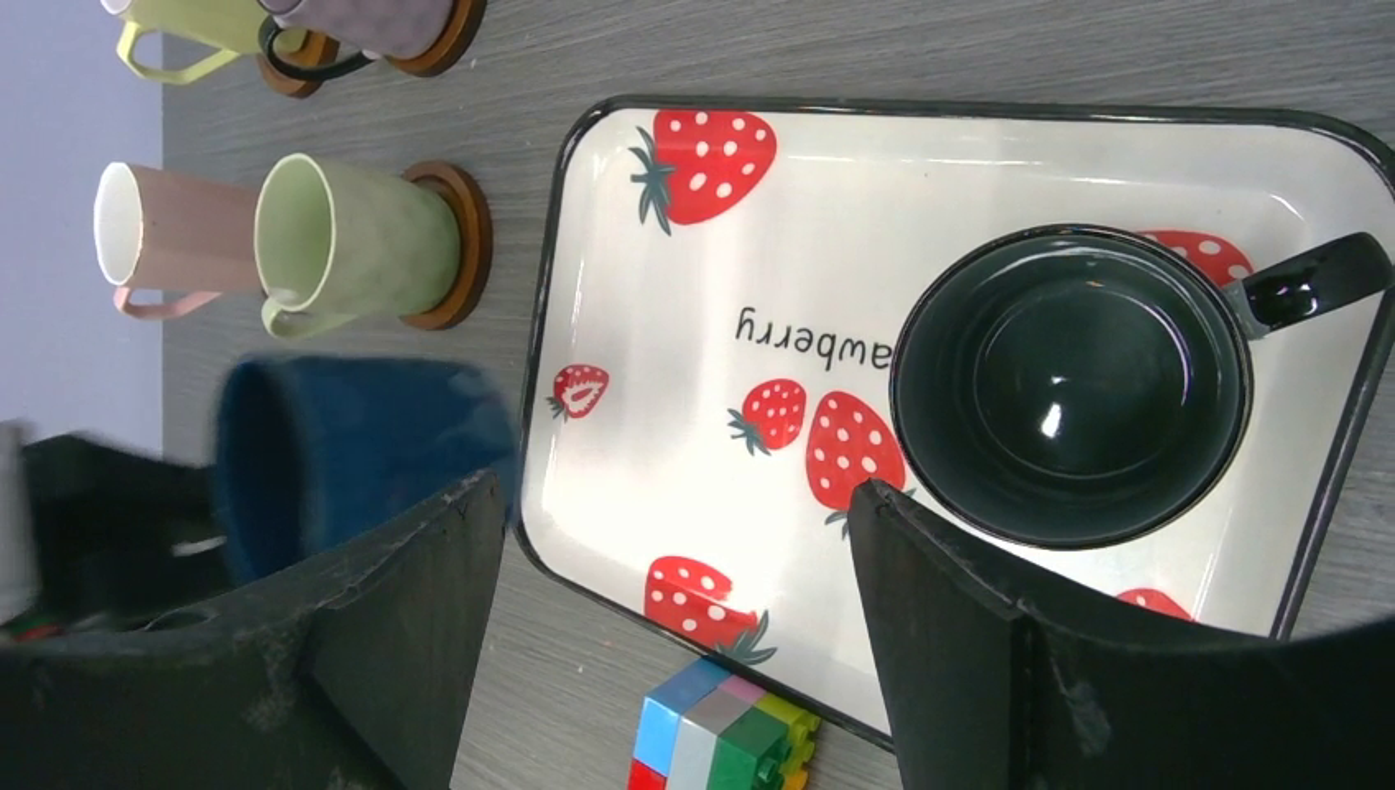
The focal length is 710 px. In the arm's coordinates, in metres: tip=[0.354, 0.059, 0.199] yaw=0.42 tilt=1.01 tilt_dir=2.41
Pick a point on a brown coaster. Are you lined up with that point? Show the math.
Brown coaster: pixel (438, 176)
Spot straight below the gripper: (913, 448)
Offset right in the image ≈ -0.296 m
Offset up in the image ≈ 0.167 m
Image right, in the arm's axes = (cos(yaw), sin(yaw)) = (cos(0.42), sin(0.42)) = (0.913, 0.408)
Image up, in the arm's axes = (-sin(yaw), cos(yaw)) = (-0.408, 0.913)
Move = offset right · image right + offset up · image up = -0.296 · (0.913, 0.408) + 0.167 · (-0.408, 0.913) = (-0.338, 0.032) m
New position = tip + move = (0.354, 0.059) + (-0.338, 0.032) = (0.016, 0.091) m
Distance to move = √((-0.338)² + 0.032²) = 0.340 m
Lined up (within 0.02 m)? 0.340 ≥ 0.02, so no
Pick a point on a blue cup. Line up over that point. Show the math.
Blue cup: pixel (361, 468)
Spot straight below the gripper: (913, 448)
Offset right in the image ≈ -0.141 m
Offset up in the image ≈ -0.003 m
Image right, in the arm's axes = (cos(yaw), sin(yaw)) = (cos(0.42), sin(0.42)) = (0.913, 0.408)
Image up, in the arm's axes = (-sin(yaw), cos(yaw)) = (-0.408, 0.913)
Move = offset right · image right + offset up · image up = -0.141 · (0.913, 0.408) + (-0.003) · (-0.408, 0.913) = (-0.128, -0.060) m
New position = tip + move = (0.354, 0.059) + (-0.128, -0.060) = (0.226, -0.001) m
Distance to move = √((-0.128)² + (-0.060)²) = 0.141 m
Lined up to begin with (within 0.02 m)? 0.141 ≥ 0.02, so no
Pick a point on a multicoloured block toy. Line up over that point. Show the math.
Multicoloured block toy: pixel (724, 739)
Spot straight below the gripper: (913, 448)
Offset right in the image ≈ -0.065 m
Offset up in the image ≈ -0.120 m
Image right, in the arm's axes = (cos(yaw), sin(yaw)) = (cos(0.42), sin(0.42)) = (0.913, 0.408)
Image up, in the arm's axes = (-sin(yaw), cos(yaw)) = (-0.408, 0.913)
Move = offset right · image right + offset up · image up = -0.065 · (0.913, 0.408) + (-0.120) · (-0.408, 0.913) = (-0.010, -0.136) m
New position = tip + move = (0.354, 0.059) + (-0.010, -0.136) = (0.344, -0.077) m
Distance to move = √((-0.010)² + (-0.136)²) = 0.136 m
Lined up to begin with (within 0.02 m)? 0.136 ≥ 0.02, so no
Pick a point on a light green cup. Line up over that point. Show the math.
Light green cup: pixel (356, 231)
Spot straight below the gripper: (913, 448)
Offset right in the image ≈ -0.274 m
Offset up in the image ≈ 0.115 m
Image right, in the arm's axes = (cos(yaw), sin(yaw)) = (cos(0.42), sin(0.42)) = (0.913, 0.408)
Image up, in the arm's axes = (-sin(yaw), cos(yaw)) = (-0.408, 0.913)
Move = offset right · image right + offset up · image up = -0.274 · (0.913, 0.408) + 0.115 · (-0.408, 0.913) = (-0.297, -0.007) m
New position = tip + move = (0.354, 0.059) + (-0.297, -0.007) = (0.057, 0.052) m
Distance to move = √((-0.297)² + (-0.007)²) = 0.297 m
Lined up to begin with (within 0.02 m)? 0.297 ≥ 0.02, so no
